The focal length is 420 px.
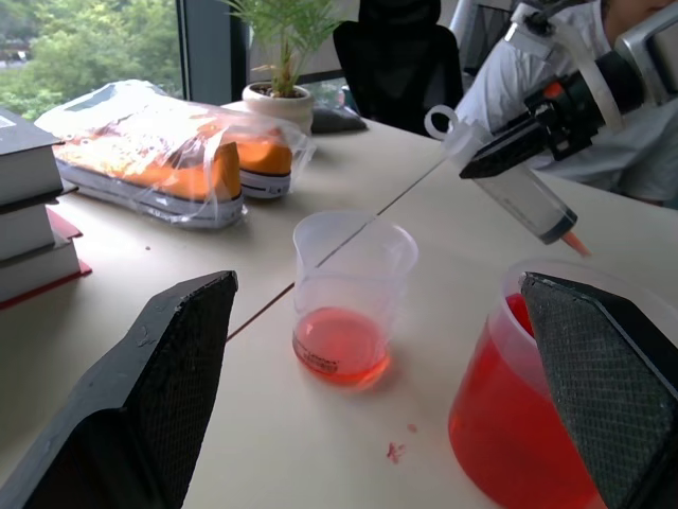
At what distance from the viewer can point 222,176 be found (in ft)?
1.22

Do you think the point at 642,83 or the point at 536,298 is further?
the point at 642,83

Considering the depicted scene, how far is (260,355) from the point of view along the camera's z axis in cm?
28.1

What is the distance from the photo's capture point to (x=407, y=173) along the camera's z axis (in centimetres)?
57.9

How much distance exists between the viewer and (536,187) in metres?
0.32

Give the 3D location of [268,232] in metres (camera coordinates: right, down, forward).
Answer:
(-0.066, -0.025, 0.406)

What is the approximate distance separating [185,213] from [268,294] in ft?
0.39

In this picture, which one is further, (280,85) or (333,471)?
(280,85)

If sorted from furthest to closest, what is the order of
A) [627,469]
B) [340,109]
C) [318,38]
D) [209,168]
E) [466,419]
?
[340,109] > [318,38] > [209,168] > [466,419] > [627,469]

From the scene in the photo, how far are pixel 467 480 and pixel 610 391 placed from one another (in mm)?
189

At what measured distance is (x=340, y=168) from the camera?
0.57 metres

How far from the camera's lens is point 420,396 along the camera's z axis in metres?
0.27

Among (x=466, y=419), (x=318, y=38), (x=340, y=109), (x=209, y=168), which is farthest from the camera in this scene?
(x=340, y=109)

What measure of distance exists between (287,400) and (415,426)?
7.9 cm

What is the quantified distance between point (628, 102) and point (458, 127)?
11.3 centimetres

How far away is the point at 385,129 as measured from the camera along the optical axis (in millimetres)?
741

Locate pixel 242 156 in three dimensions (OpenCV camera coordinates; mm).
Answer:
(-97, -105, 428)

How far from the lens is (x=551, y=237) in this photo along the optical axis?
33.7 cm

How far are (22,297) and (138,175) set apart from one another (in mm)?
146

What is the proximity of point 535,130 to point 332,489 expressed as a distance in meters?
0.26

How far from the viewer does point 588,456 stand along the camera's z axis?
0.08 m

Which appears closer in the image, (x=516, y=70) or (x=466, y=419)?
(x=466, y=419)

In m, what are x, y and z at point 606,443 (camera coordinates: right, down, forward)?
(0.046, 0.032, 0.071)
